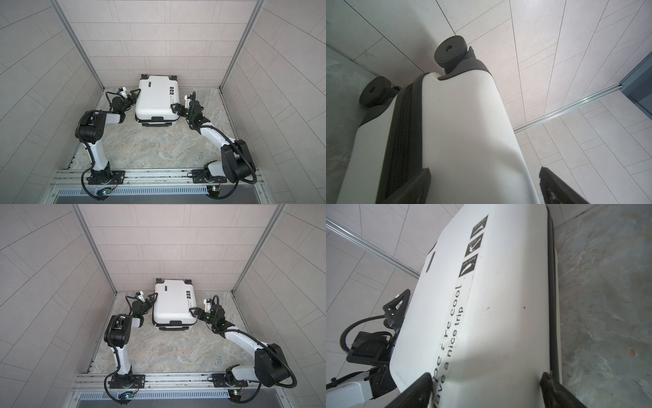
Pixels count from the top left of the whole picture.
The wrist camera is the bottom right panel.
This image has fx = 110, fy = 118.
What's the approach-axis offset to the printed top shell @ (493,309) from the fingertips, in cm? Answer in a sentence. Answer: The along-axis distance from the fingertips to the printed top shell @ (493,309) works out to 1.9cm.
